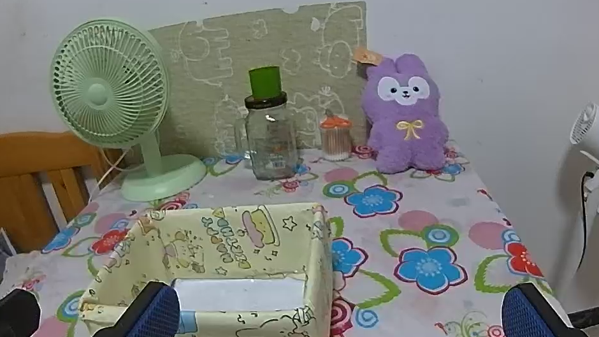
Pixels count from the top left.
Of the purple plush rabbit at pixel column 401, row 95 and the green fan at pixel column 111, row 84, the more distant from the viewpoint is the purple plush rabbit.
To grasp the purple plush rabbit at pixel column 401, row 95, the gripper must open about 118 mm.
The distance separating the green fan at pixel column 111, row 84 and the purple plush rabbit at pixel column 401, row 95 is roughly 472 mm.
